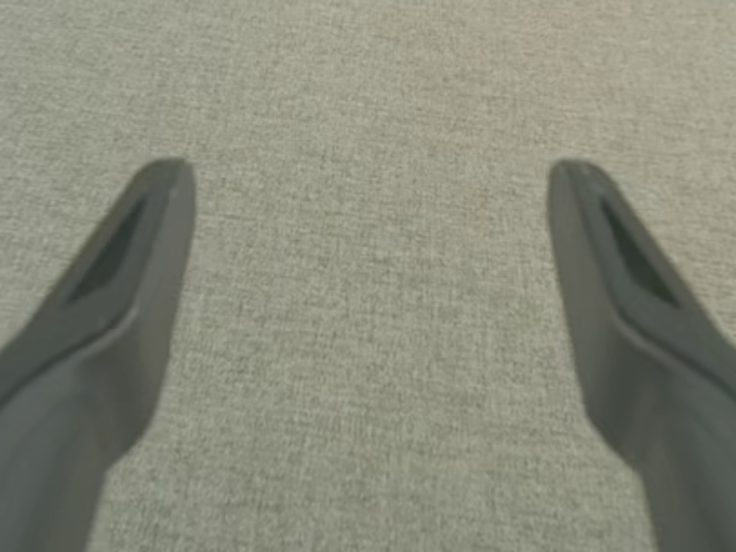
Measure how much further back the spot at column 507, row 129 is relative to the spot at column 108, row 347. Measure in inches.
7.3 inches
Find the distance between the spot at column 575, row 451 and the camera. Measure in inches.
8.0 inches
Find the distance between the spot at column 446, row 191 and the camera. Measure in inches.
9.8 inches
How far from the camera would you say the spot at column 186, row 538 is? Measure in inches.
7.2 inches
